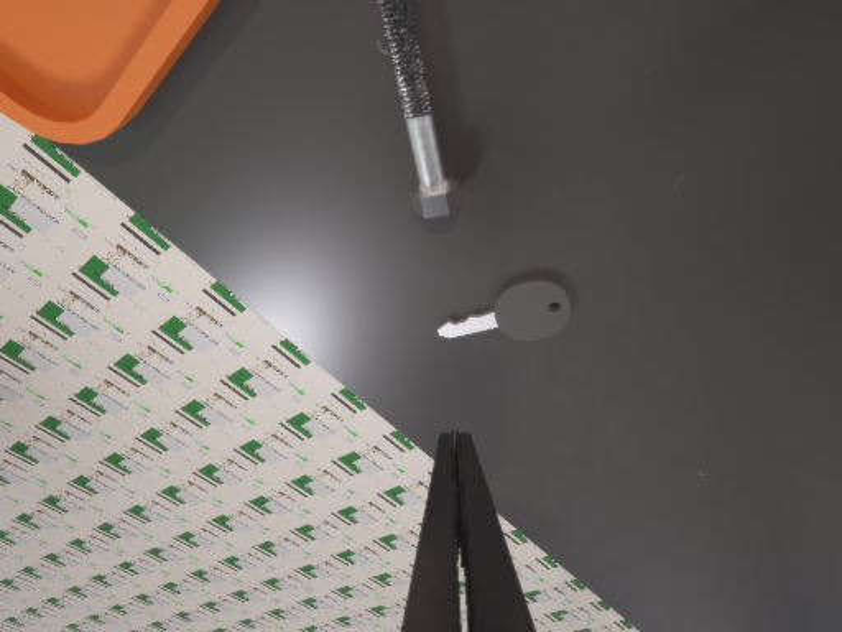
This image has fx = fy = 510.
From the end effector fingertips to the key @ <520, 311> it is 61 mm.
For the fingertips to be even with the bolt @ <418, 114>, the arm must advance 51 mm.
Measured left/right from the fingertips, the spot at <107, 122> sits 92 mm left.
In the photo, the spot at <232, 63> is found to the left of the gripper.
